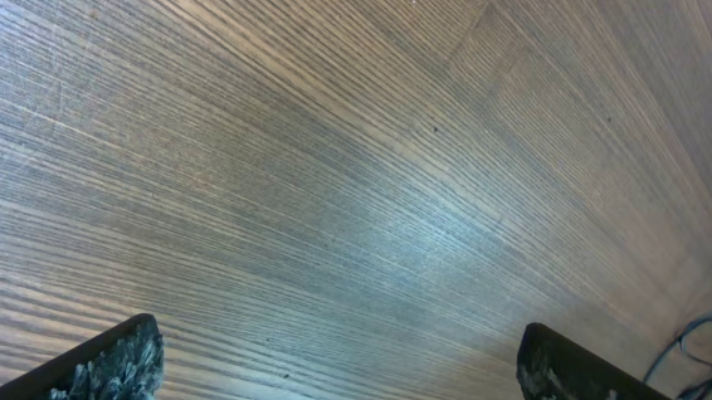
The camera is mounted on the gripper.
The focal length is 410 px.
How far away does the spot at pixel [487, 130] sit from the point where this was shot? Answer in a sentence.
Seen from the camera, the spot at pixel [487, 130] lies at a depth of 244mm.
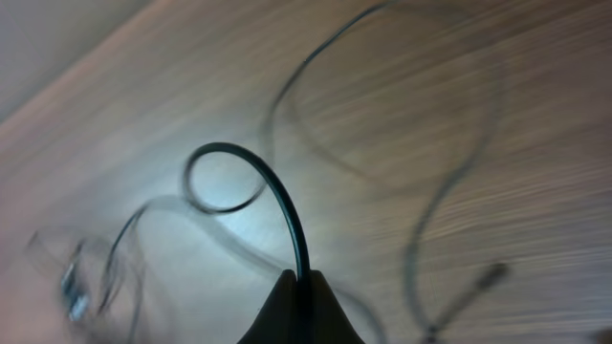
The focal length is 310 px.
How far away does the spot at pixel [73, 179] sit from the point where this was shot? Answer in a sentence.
Seen from the camera, the spot at pixel [73, 179] lies at a depth of 462mm.
